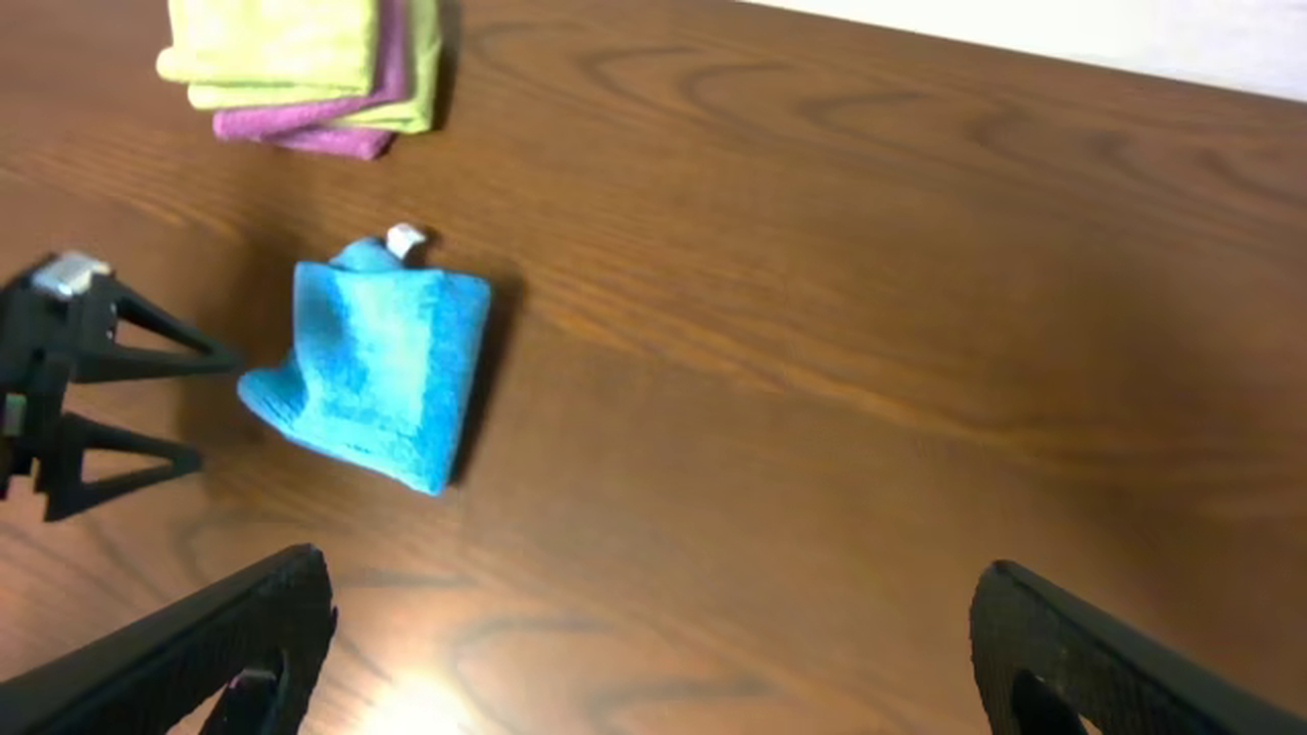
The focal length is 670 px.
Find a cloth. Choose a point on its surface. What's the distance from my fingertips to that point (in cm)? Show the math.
Where the fingertips would meet: pixel (646, 607), depth ≈ 9.5 cm
Cloth: pixel (364, 395), depth ≈ 43.7 cm
Forward = object depth - fingertip depth = 43.7 - 9.5 = 34.2 cm
Right of the fingertips ≈ -18.7 cm
Down from the fingertips ≈ -1.4 cm
Total distance = sqrt(forward^2 + right^2 + down^2) = sqrt(34.2^2 + (-18.7)^2 + (-1.4)^2) = 39.0 cm
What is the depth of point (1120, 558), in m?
0.40
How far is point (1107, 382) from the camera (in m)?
0.44
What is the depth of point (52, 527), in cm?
45.9
